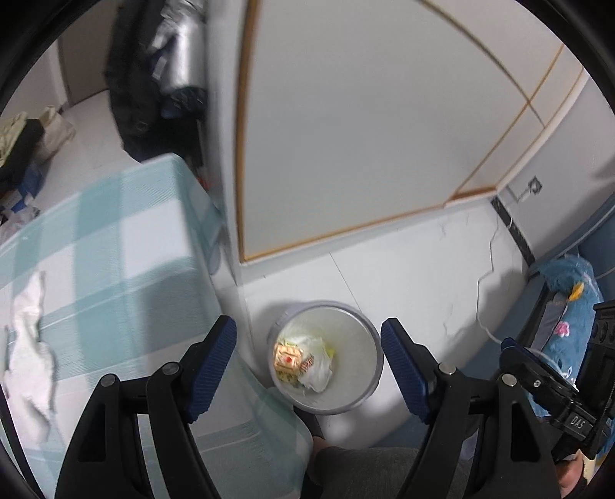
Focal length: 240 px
The snack wrapper at (x=288, y=361) sits 523 millimeters from the camera.
A straight line from the surface at (x=214, y=230) to the round waste bin at (x=349, y=363) would be 393 millimeters long.
Out of the round waste bin at (x=349, y=363) and the surface at (x=241, y=430), the one further from the camera is the round waste bin at (x=349, y=363).
Given the surface at (x=355, y=171) and the surface at (x=369, y=408), the farther one from the lens is the surface at (x=369, y=408).
Seen from the camera, the surface at (x=145, y=215) lies at a depth of 198 millimeters.
